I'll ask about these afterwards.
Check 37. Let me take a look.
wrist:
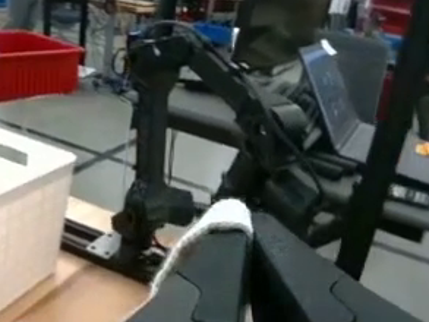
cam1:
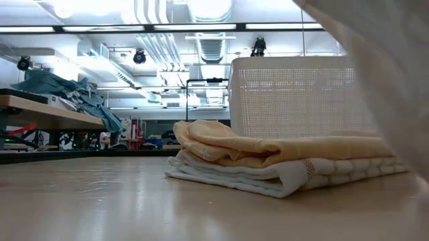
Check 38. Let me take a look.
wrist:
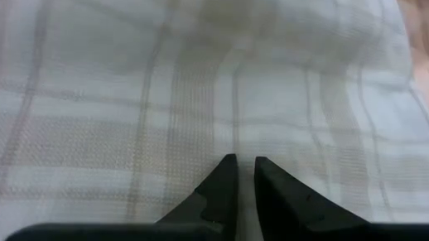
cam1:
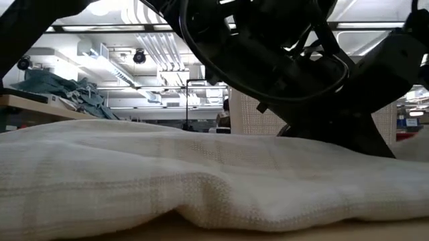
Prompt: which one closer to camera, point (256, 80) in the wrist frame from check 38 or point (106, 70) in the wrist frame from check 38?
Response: Point (106, 70) in the wrist frame from check 38.

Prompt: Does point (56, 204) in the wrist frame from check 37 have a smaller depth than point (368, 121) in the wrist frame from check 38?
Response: No.

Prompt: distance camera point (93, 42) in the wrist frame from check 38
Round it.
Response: About 11 centimetres.

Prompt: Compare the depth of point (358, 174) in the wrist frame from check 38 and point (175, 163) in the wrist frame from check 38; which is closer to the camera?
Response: Point (175, 163) in the wrist frame from check 38.

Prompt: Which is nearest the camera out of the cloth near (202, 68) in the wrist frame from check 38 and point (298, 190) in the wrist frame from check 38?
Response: Point (298, 190) in the wrist frame from check 38.

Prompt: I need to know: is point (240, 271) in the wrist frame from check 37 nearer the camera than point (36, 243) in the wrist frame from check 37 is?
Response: Yes.

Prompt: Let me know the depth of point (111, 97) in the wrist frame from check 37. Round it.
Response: About 471 centimetres.

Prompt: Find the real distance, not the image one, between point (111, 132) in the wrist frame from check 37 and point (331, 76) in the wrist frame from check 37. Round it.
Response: About 275 centimetres.

